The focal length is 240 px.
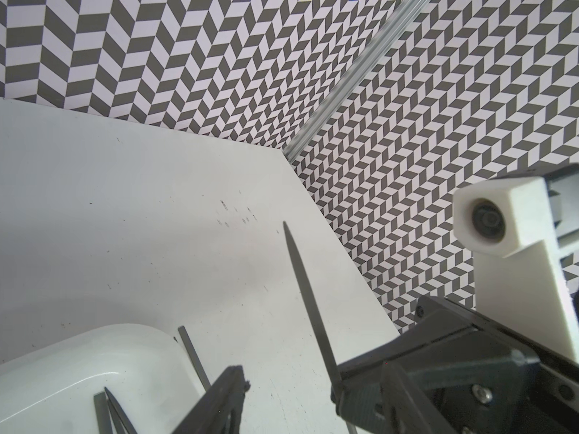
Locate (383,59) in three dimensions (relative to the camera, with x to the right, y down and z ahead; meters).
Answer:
(0.235, -0.363, 0.616)

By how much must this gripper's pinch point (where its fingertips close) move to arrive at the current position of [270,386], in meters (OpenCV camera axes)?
(-0.030, 0.152, 0.215)

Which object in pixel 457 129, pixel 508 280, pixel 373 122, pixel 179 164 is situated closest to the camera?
pixel 508 280

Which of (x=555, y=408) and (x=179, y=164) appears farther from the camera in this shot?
(x=179, y=164)

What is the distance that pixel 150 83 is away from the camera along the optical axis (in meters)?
0.396

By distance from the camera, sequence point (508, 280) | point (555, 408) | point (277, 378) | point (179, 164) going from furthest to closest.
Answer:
point (179, 164), point (277, 378), point (508, 280), point (555, 408)

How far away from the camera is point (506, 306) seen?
0.122 m

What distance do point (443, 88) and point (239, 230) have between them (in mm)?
538

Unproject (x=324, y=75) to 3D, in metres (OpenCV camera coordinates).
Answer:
(0.090, -0.324, 0.615)

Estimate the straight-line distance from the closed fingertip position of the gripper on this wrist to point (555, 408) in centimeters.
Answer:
11.1

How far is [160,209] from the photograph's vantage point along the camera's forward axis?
364 mm

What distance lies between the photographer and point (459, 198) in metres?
0.126

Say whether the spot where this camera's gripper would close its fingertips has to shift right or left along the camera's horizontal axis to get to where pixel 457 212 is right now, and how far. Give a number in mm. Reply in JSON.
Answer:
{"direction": "right", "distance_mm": 87}

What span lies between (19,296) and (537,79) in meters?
0.810

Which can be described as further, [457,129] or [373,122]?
[373,122]

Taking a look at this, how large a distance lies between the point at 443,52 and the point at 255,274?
60.2 cm

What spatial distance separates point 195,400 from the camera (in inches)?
8.34

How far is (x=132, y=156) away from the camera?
38.4 centimetres

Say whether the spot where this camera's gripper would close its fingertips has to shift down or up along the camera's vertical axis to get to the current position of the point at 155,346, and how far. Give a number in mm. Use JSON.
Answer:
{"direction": "down", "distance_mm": 56}

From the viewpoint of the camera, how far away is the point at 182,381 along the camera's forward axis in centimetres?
22.1

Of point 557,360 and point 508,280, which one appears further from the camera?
point 508,280

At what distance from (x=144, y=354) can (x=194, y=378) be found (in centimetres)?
5.8

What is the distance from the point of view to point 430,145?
58.0cm

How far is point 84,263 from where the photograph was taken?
10.35 inches

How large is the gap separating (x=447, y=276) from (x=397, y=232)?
0.156 meters

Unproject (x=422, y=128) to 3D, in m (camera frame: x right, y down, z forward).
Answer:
(0.323, -0.199, 0.587)

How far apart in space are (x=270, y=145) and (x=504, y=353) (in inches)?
27.46
